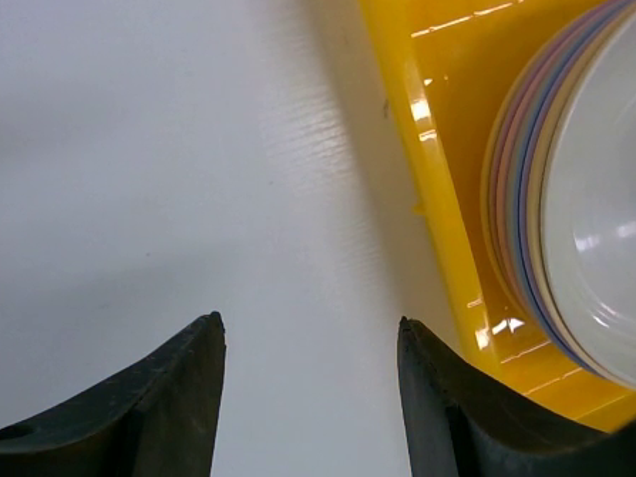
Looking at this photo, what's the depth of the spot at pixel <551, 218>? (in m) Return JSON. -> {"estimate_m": 0.232}
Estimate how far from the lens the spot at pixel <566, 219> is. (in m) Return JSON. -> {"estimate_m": 0.241}
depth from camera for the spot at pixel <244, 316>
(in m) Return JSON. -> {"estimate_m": 0.300}
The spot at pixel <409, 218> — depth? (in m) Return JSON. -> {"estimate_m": 0.307}
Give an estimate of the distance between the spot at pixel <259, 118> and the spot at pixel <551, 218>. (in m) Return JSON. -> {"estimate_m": 0.148}
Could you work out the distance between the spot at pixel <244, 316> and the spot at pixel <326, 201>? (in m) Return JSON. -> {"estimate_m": 0.076}
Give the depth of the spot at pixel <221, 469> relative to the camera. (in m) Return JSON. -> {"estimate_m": 0.312}
